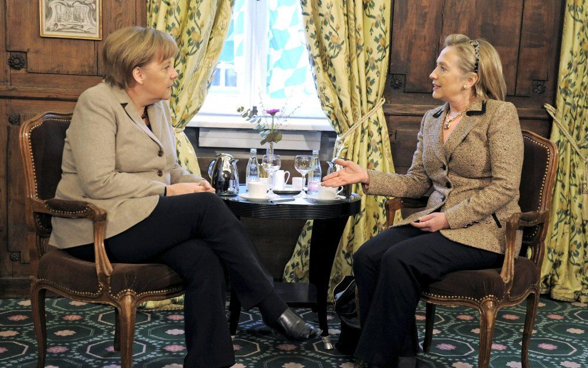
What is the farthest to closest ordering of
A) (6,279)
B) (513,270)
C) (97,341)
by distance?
(6,279), (97,341), (513,270)

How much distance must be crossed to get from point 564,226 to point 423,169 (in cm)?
145

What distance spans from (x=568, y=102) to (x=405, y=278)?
1.98 meters

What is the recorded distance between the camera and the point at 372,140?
3.45 meters

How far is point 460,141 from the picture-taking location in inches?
96.8

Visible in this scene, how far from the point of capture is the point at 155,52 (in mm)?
2379

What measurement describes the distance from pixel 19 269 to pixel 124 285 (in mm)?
1575

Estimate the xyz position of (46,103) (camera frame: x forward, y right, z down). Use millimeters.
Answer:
(3252, -1360, -439)

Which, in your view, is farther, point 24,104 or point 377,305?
point 24,104

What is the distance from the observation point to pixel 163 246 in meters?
2.20

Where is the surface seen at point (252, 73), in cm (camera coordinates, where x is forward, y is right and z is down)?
(364, -25, -68)

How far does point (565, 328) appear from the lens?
3.13m

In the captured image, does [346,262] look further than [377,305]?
Yes

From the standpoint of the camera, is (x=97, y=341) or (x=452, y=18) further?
(x=452, y=18)

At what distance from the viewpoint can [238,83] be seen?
12.1 ft

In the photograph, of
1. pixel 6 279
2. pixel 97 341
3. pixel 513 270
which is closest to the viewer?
pixel 513 270

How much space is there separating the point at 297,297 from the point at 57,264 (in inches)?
47.4

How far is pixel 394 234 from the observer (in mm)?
2561

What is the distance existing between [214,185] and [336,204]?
576 millimetres

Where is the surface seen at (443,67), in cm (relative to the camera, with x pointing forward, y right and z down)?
(255, 64, -50)

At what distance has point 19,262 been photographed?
11.1 ft

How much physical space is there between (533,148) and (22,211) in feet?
8.82

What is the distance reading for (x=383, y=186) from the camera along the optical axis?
2703mm
